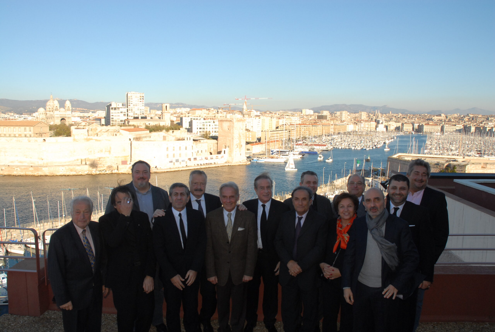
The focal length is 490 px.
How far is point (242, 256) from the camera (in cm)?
529.3
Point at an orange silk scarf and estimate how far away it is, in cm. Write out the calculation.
Pixel: (343, 233)
Endpoints: (334, 252), (355, 213)
Size in pixels = √((355 - 334)² + (252 - 213)²) = 44 px
Actual size ≈ 44.0 cm
Depth = focal length × actual size / size in pixels = 490 × 44.0 / 44 = 490.0 cm
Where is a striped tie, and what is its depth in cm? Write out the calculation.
Pixel: (88, 249)
Endpoints: (82, 229), (94, 271)
Size in pixels = √((94 - 82)² + (271 - 229)²) = 44 px
Actual size ≈ 42.9 cm
Depth = focal length × actual size / size in pixels = 490 × 42.9 / 44 = 477.8 cm
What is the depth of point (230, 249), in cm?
527.4
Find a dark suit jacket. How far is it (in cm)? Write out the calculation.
Pixel: (74, 266)
Endpoints: (71, 220), (77, 310)
Size in pixels = √((77 - 71)² + (310 - 220)²) = 90 px
Actual size ≈ 87.2 cm
Depth = focal length × actual size / size in pixels = 490 × 87.2 / 90 = 474.8 cm
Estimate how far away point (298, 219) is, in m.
5.187
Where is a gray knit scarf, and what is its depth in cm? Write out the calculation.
Pixel: (381, 240)
Endpoints: (367, 213), (394, 269)
Size in pixels = √((394 - 367)² + (269 - 213)²) = 62 px
Actual size ≈ 58.0 cm
Depth = focal length × actual size / size in pixels = 490 × 58.0 / 62 = 458.4 cm
